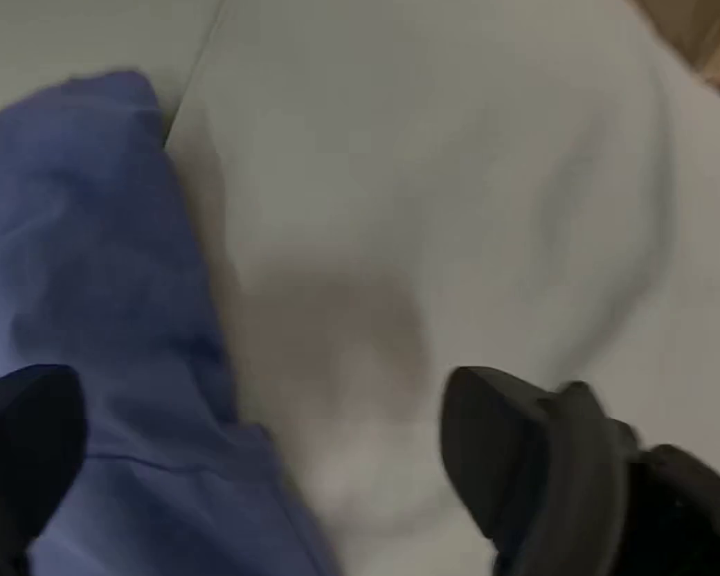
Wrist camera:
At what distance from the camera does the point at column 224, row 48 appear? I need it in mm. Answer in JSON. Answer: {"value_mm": 162}
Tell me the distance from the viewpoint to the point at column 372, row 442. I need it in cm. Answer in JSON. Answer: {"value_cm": 12.2}
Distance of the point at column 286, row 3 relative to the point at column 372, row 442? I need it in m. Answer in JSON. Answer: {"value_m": 0.218}
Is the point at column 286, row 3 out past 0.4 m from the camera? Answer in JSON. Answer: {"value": false}
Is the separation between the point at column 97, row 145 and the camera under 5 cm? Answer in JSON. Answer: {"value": false}
